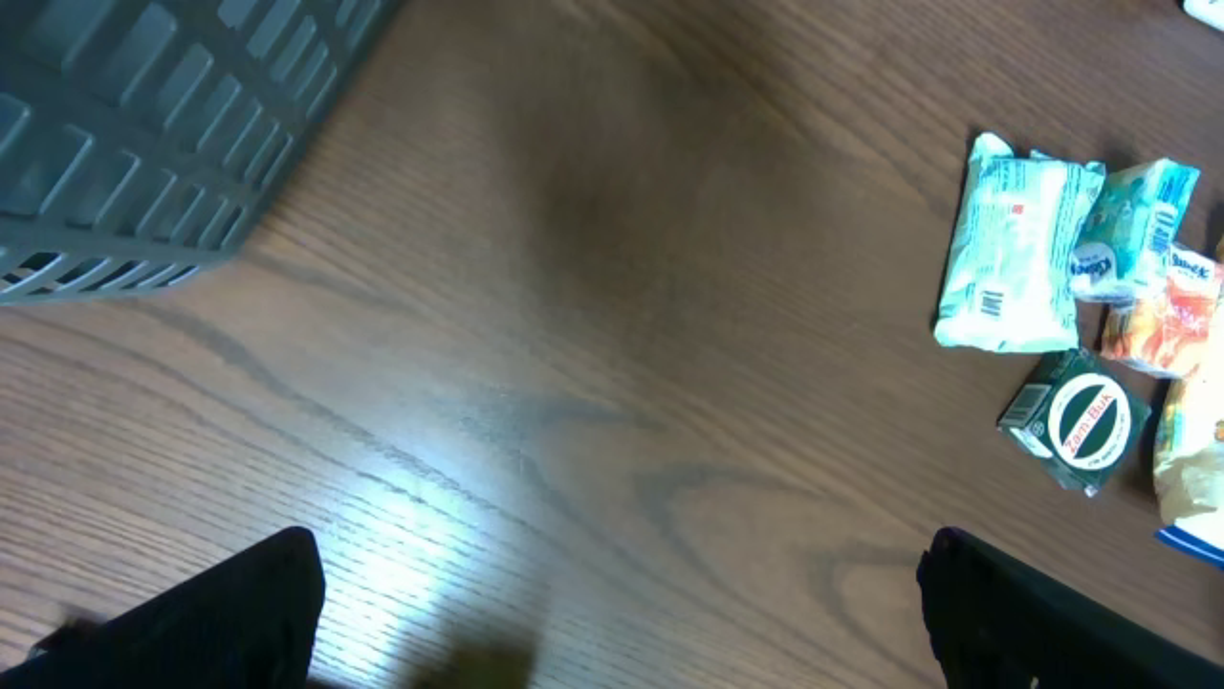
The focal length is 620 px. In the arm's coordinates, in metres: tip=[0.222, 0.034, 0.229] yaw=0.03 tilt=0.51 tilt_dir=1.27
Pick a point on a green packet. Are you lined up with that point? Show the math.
Green packet: pixel (1073, 420)
Going straight down, the gripper lands at: (534, 416)
Error right in the image ≈ 0.309 m
Error up in the image ≈ 0.001 m
Image right, in the arm's axes = (cos(yaw), sin(yaw)) = (cos(0.03), sin(0.03)) = (1.000, 0.030)
Image up, in the arm's axes = (-sin(yaw), cos(yaw)) = (-0.030, 1.000)
Move = error right × image right + error up × image up = 0.309 × (1.000, 0.030) + 0.001 × (-0.030, 1.000) = (0.309, 0.010) m
Goal = tip + move = (0.222, 0.034) + (0.309, 0.010) = (0.531, 0.044) m
Distance to move = √(0.309² + 0.010²) = 0.309 m
Lined up (within 0.02 m)? 0.309 ≥ 0.02, so no
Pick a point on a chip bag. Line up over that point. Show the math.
Chip bag: pixel (1029, 194)
Going straight down, the gripper lands at: (534, 416)
Error right in the image ≈ 0.268 m
Error up in the image ≈ 0.126 m
Image right, in the arm's axes = (cos(yaw), sin(yaw)) = (cos(0.03), sin(0.03)) = (1.000, 0.030)
Image up, in the arm's axes = (-sin(yaw), cos(yaw)) = (-0.030, 1.000)
Move = error right × image right + error up × image up = 0.268 × (1.000, 0.030) + 0.126 × (-0.030, 1.000) = (0.264, 0.134) m
Goal = tip + move = (0.222, 0.034) + (0.264, 0.134) = (0.486, 0.168) m
Distance to move = √(0.264² + 0.134²) = 0.296 m
Already lined up (within 0.02 m)? 0.296 ≥ 0.02, so no
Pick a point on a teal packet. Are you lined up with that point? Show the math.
Teal packet: pixel (1119, 261)
Going straight down, the gripper lands at: (534, 416)
Error right in the image ≈ 0.314 m
Error up in the image ≈ 0.090 m
Image right, in the arm's axes = (cos(yaw), sin(yaw)) = (cos(0.03), sin(0.03)) = (1.000, 0.030)
Image up, in the arm's axes = (-sin(yaw), cos(yaw)) = (-0.030, 1.000)
Move = error right × image right + error up × image up = 0.314 × (1.000, 0.030) + 0.090 × (-0.030, 1.000) = (0.311, 0.099) m
Goal = tip + move = (0.222, 0.034) + (0.311, 0.099) = (0.533, 0.133) m
Distance to move = √(0.311² + 0.099²) = 0.326 m
Lined up (within 0.02 m)? 0.326 ≥ 0.02, so no
